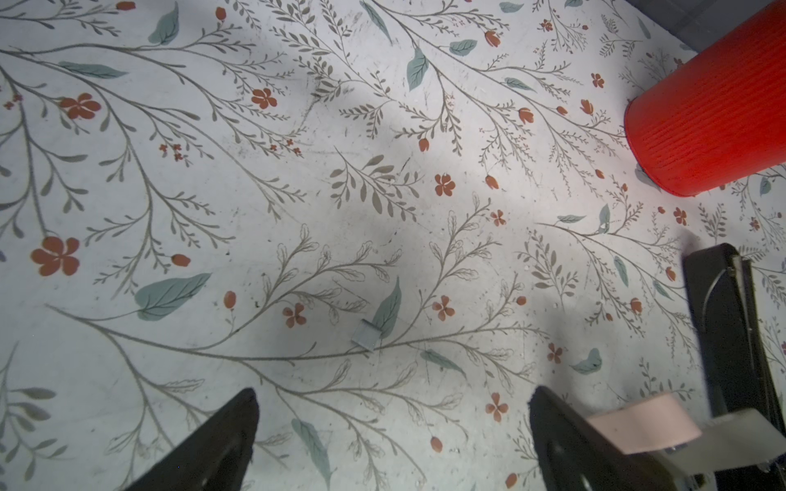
Q: Up or down, in the image from the gripper's camera, to point the fingers at the red cup at (714, 111)?
A: Up.
Q: distance left right from fingers to the red cup at (714, 111)?
A: Right 24.4 cm.
Q: Does the TCP fall short of the red cup at (714, 111) after 8 cm along its heading?
A: Yes.
